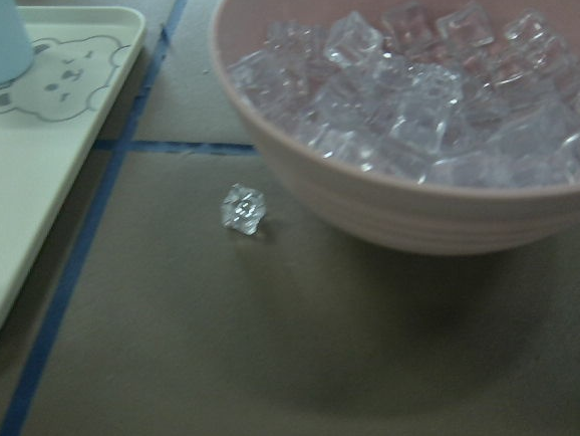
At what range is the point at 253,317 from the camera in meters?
0.23

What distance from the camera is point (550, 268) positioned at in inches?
9.32

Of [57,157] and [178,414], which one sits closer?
[178,414]

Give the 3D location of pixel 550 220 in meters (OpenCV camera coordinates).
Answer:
(0.081, 0.001, 0.146)

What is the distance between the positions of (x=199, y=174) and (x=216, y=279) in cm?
7.6

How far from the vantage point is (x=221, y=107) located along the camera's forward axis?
1.062 ft

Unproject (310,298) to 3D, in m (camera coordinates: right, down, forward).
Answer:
(0.010, 0.041, 0.234)

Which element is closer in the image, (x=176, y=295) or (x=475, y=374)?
(x=475, y=374)

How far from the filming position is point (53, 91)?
34.1 cm

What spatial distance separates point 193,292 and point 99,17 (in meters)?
0.28

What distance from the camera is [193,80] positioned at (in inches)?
13.49

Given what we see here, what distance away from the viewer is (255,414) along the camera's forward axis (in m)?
0.20

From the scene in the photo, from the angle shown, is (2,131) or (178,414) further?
(2,131)

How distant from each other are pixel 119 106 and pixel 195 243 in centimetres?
13.7

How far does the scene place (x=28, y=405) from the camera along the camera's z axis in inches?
8.22

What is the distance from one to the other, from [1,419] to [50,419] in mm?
23

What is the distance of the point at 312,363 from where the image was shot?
0.21m

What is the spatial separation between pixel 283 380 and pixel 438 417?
0.223ft

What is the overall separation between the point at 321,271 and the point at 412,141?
3.18 inches

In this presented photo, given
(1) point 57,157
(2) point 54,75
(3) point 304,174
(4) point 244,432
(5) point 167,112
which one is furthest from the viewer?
(2) point 54,75

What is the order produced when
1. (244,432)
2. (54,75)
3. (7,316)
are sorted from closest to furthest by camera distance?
1. (244,432)
2. (7,316)
3. (54,75)

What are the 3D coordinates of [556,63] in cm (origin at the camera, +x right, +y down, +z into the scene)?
(13.2, -7.7, 23.4)

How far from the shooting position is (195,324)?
0.23 meters
